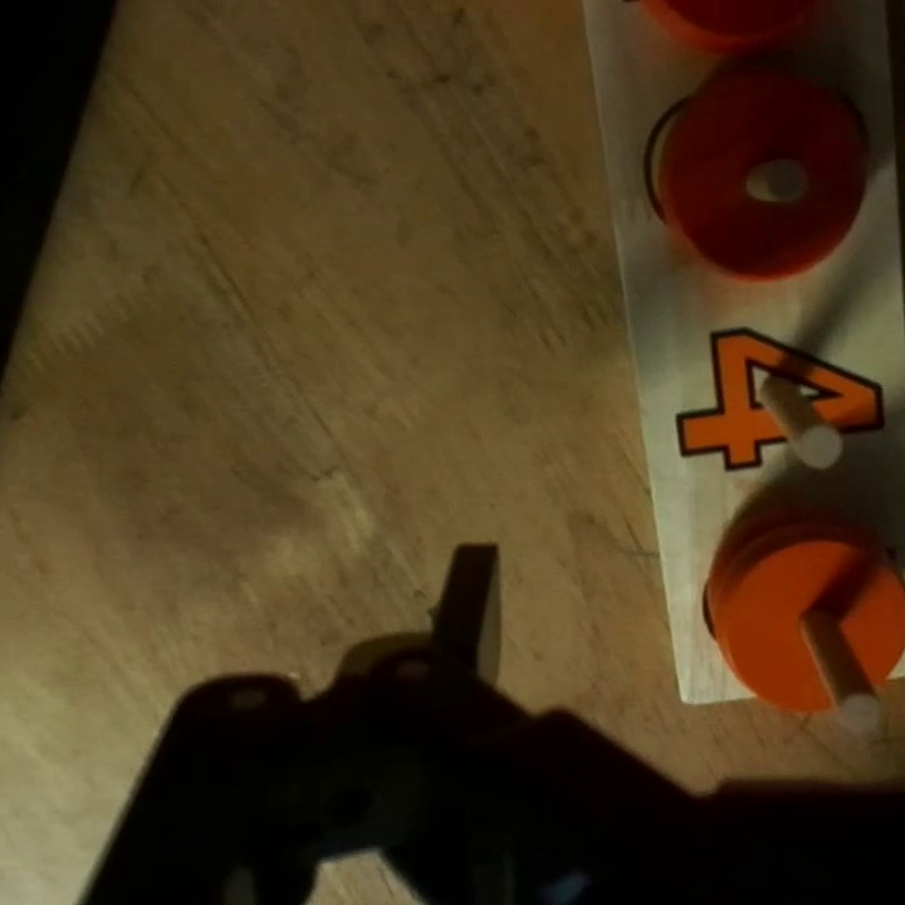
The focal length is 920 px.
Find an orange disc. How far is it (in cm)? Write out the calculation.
Location: (758, 121)
Edges: (729, 273), (795, 77)
Span in pixels = sqrt((795 - 729)^2 + (273 - 77)^2) = 207 px
Real span: about 3.4 cm
Distance from the camera = focal length * real span / span in pixels = 920 * 3.4 / 207 = 15.1 cm
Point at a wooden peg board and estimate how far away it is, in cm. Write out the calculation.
Location: (826, 316)
Edges: (633, 352), (904, 328)
Span in pixels = sqrt((904 - 633)^2 + (352 - 328)^2) = 272 px
Real span: about 5.2 cm
Distance from the camera = focal length * real span / span in pixels = 920 * 5.2 / 272 = 17.6 cm
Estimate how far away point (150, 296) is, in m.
0.19
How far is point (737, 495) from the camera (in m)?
0.18
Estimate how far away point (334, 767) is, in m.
0.11
